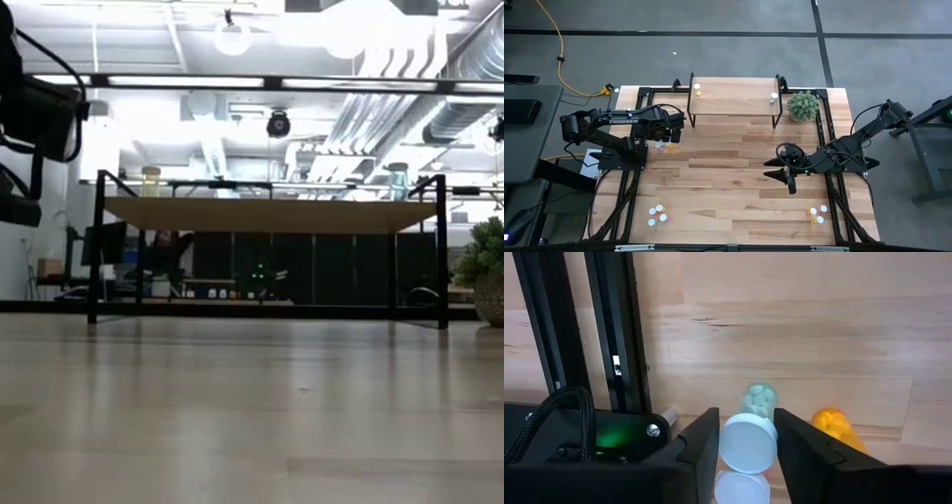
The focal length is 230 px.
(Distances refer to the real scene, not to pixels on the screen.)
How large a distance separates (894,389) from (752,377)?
88 mm

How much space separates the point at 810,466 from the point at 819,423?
8.4 centimetres

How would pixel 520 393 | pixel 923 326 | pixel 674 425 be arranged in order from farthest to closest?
pixel 520 393 > pixel 674 425 > pixel 923 326

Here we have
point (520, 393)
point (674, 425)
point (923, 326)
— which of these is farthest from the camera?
point (520, 393)

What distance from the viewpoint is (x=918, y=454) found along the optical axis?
0.147 meters

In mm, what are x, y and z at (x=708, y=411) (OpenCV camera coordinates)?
(-9, 14, 98)

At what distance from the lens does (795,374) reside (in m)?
0.150

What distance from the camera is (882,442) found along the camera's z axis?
15.0 centimetres

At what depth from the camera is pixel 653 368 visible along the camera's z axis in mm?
173

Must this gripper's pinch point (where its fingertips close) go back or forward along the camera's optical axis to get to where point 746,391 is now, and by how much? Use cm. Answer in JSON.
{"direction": "forward", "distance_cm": 5.2}

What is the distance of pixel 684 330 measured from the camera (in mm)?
159

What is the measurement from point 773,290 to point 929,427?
0.427 ft

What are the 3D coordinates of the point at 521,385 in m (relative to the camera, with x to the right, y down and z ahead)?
(-0.195, 0.006, 0.210)

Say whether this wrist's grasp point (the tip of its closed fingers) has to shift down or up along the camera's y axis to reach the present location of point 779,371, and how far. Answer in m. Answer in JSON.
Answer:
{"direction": "up", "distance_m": 0.025}

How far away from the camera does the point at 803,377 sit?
5.91 inches

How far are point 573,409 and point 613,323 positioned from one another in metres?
0.074

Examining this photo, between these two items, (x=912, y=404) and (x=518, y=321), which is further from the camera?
(x=518, y=321)

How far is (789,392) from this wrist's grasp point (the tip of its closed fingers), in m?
0.056

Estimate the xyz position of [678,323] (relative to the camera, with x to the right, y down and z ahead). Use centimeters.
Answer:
(-3.6, -4.0, 15.9)

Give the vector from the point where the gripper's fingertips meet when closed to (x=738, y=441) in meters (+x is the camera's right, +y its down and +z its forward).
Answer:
(-0.006, 0.007, -0.014)

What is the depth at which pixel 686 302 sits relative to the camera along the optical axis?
0.153 m

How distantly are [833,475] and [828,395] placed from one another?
0.101 m

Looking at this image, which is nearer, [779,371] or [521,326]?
[779,371]

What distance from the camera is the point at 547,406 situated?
15.5 centimetres

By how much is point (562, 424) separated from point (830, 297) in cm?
20.8

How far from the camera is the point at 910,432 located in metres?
0.144

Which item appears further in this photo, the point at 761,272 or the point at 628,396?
the point at 628,396
